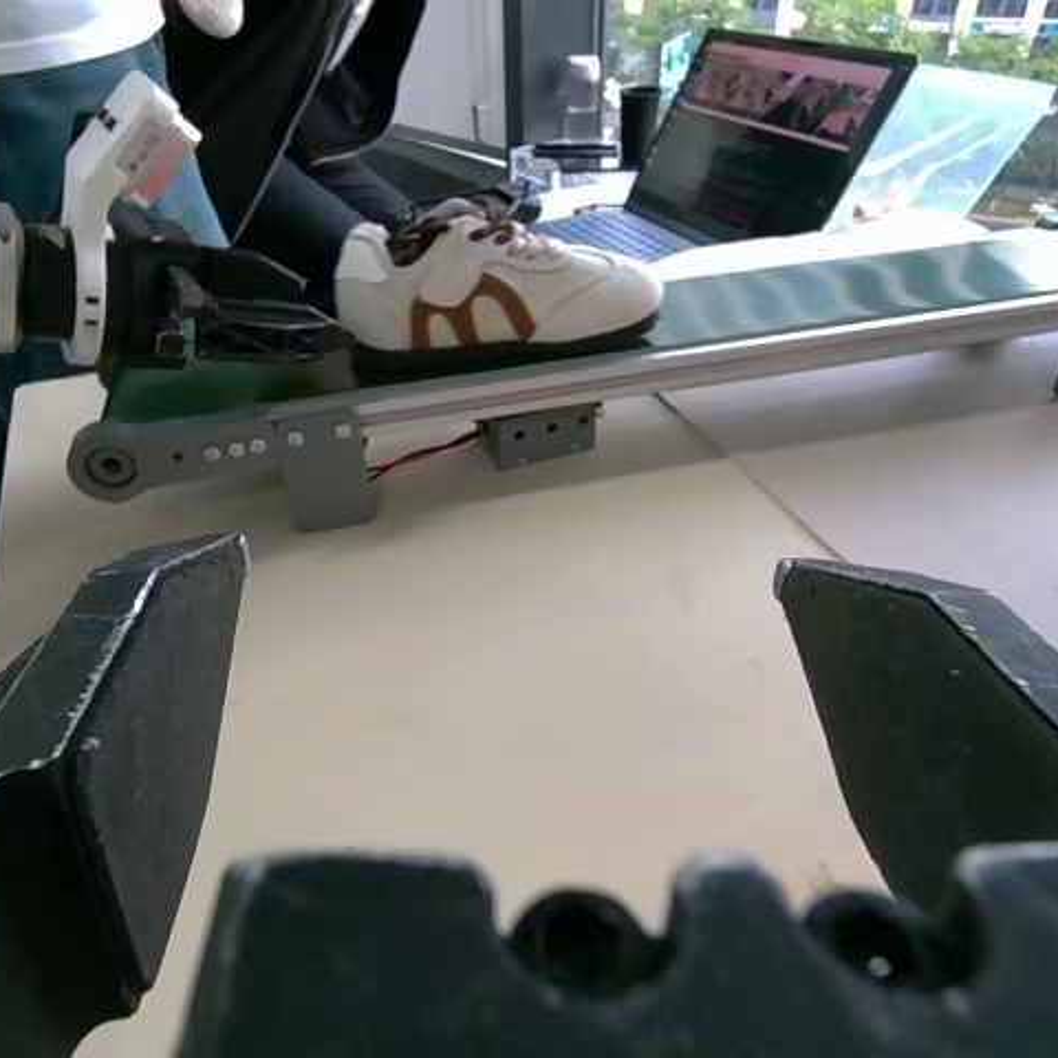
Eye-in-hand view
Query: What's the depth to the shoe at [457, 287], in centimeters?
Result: 39.5 cm.
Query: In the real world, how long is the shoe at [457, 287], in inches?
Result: 5.8 in.
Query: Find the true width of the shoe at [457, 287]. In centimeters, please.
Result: 6.7 cm.
